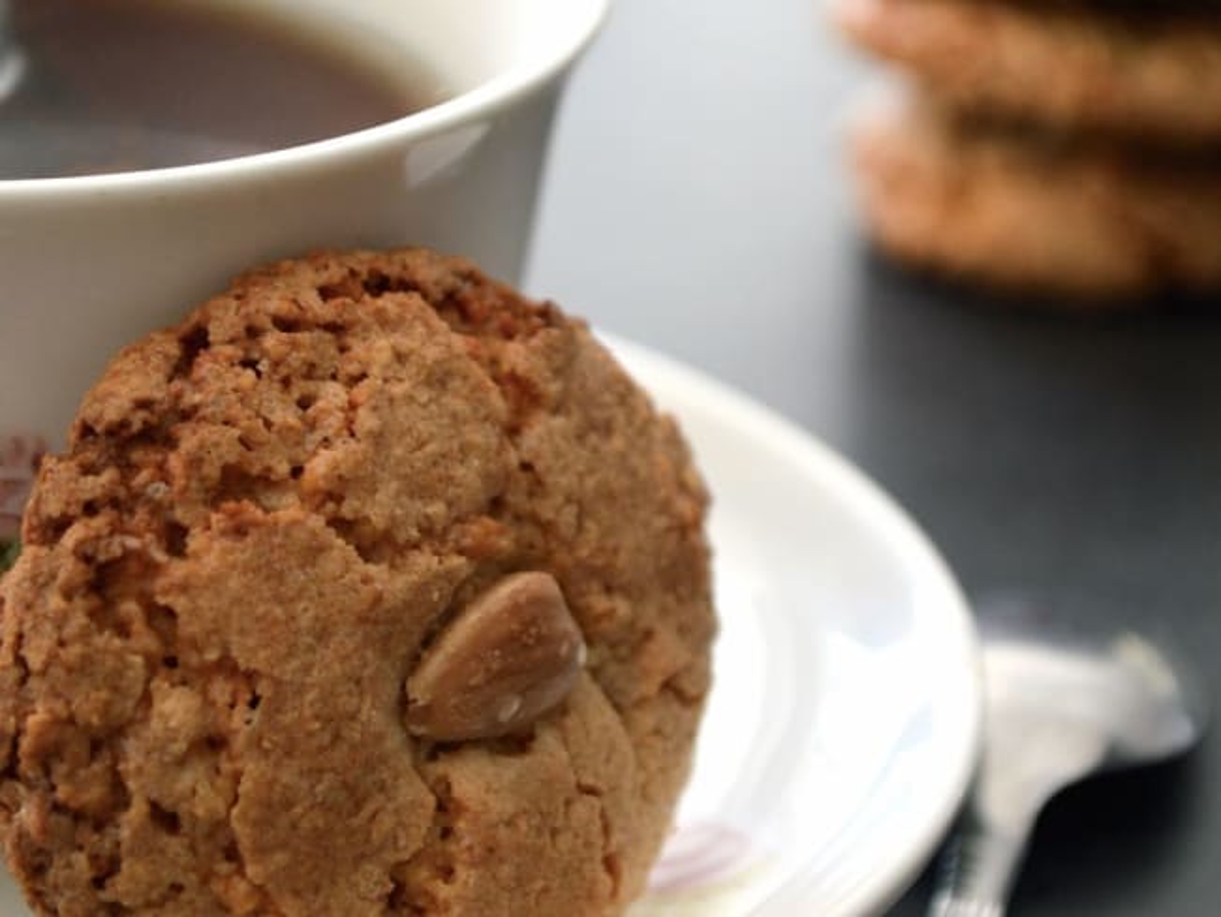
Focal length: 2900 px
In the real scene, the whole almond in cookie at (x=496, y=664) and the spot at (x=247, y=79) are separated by 3.2 in, point to point.
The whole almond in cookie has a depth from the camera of 10.3 in.
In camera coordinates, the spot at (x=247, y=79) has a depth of 12.2 in.
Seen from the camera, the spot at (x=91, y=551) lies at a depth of 9.8 in.
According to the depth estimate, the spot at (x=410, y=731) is 10.3 in from the camera.
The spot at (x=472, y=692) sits 10.3 in from the camera.
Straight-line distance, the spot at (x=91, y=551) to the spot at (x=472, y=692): 1.4 in.
